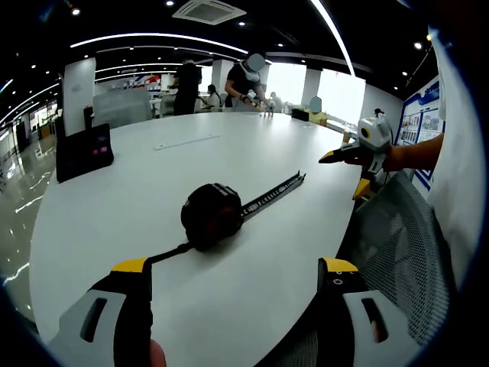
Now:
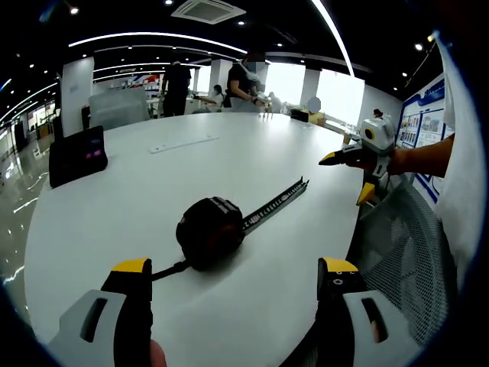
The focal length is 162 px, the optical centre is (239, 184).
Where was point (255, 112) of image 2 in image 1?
[256, 111]
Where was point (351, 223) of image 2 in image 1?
[347, 216]
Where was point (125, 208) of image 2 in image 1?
[132, 199]
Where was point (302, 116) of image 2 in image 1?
[302, 116]
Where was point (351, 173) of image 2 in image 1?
[349, 170]
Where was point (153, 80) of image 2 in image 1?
[154, 81]
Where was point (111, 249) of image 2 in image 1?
[117, 236]
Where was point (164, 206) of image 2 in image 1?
[169, 197]
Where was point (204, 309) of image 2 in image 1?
[204, 288]
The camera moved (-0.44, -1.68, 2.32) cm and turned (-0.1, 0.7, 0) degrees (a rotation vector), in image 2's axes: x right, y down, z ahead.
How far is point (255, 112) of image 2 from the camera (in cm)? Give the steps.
Same point in image 1: (256, 111)
Lens distortion: too large to triangulate
Depth ≈ 161.5 cm
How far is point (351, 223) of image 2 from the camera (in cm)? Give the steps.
Same point in image 1: (347, 216)
Lens distortion: too large to triangulate
Depth ≈ 30.0 cm
